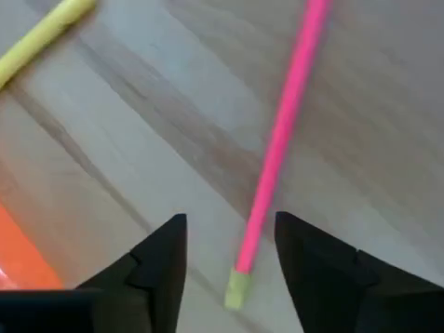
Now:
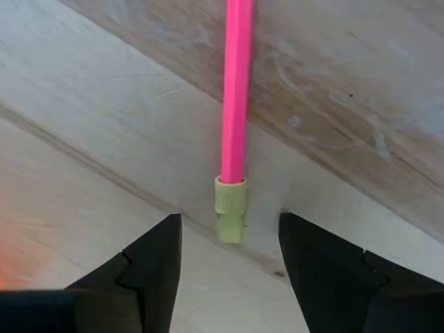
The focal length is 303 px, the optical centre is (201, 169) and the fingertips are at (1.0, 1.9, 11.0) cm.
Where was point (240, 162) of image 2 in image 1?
[249, 258]
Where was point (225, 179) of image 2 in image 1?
[239, 269]
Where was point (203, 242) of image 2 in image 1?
[213, 302]
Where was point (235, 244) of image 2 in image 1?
[236, 310]
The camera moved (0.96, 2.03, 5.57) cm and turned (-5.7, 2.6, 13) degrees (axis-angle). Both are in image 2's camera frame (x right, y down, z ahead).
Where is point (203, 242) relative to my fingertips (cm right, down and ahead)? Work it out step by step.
In image 1: (213, 302)
Lens distortion: too large to triangulate
Estimated depth ≈ 10.8 cm
Right of the camera = (x − centre x) × depth / focal length = (203 − 201) × 10.8 / 303 = 0.1 cm
Down from the camera = (y − centre y) × depth / focal length = (242 − 169) × 10.8 / 303 = 2.6 cm
From the fingertips = (right, down, depth) − fingertips = (0.1, 2.6, 10.8) − (1.0, 1.9, 11.0) = (-0.9, 0.7, -0.2) cm
Is that point where the fingertips would close? yes
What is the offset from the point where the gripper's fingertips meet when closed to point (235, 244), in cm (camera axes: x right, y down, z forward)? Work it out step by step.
In image 1: (236, 310)
Lens distortion: too large to triangulate
Estimated depth ≈ 10.7 cm
Right of the camera = (x − centre x) × depth / focal length = (235 − 201) × 10.7 / 303 = 1.2 cm
Down from the camera = (y − centre y) × depth / focal length = (244 − 169) × 10.7 / 303 = 2.6 cm
From the fingertips = (right, down, depth) − fingertips = (1.2, 2.6, 10.7) − (1.0, 1.9, 11.0) = (0.2, 0.7, -0.3) cm
Is that point where the fingertips would close? yes
